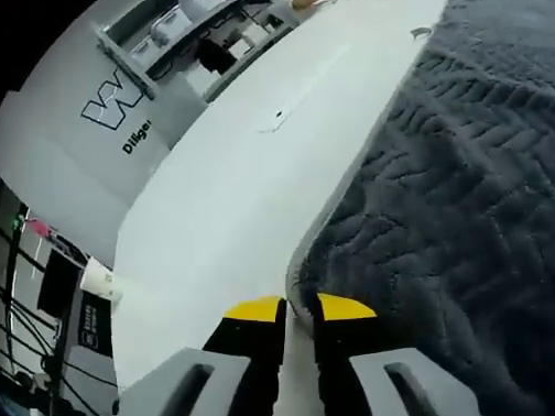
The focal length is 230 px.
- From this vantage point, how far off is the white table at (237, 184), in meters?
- About 0.26 m from the camera.
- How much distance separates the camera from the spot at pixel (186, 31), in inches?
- Somewhere near 54 in.
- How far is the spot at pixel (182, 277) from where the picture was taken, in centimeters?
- That's 23 cm.
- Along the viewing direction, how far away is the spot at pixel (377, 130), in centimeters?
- 16 cm or so.
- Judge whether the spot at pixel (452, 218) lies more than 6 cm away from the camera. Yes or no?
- Yes
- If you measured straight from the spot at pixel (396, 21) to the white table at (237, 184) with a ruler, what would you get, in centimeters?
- ~40 cm
